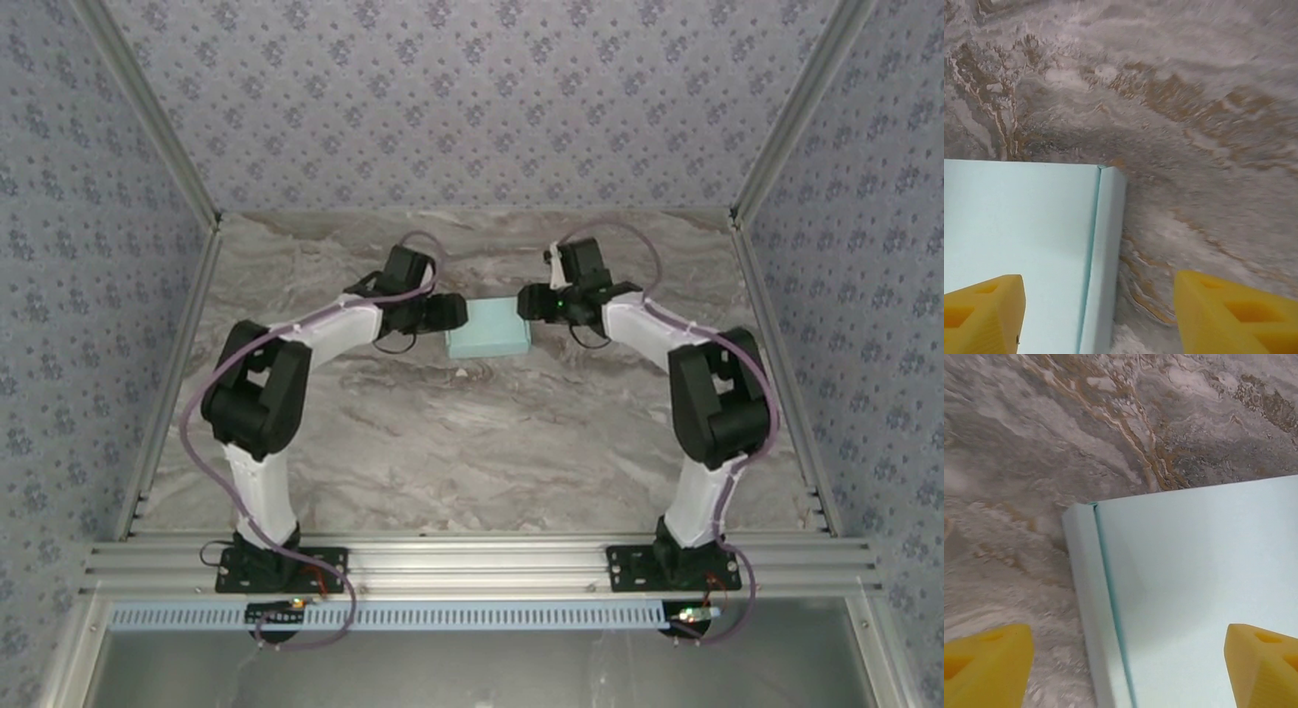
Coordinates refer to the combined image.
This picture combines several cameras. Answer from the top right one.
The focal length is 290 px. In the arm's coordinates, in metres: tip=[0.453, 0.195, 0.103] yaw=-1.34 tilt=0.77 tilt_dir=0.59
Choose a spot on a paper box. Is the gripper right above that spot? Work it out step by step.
Paper box: at (990, 236)
Spot straight below the gripper: (1143, 271)
Offset right in the picture ≈ -0.075 m
Offset up in the picture ≈ 0.021 m
Picture right, in the arm's axes = (cos(yaw), sin(yaw)) = (cos(-1.34), sin(-1.34)) = (0.229, -0.973)
Picture up, in the arm's axes = (-sin(yaw), cos(yaw)) = (0.973, 0.229)
Move = offset right · picture right + offset up · picture up = -0.075 · (0.229, -0.973) + 0.021 · (0.973, 0.229) = (0.003, 0.078) m
Target = tip + move = (0.453, 0.195) + (0.003, 0.078) = (0.456, 0.273) m
Length of the move = √(0.003² + 0.078²) = 0.078 m
Lined up (within 0.02 m)? 0.078 ≥ 0.02, so no
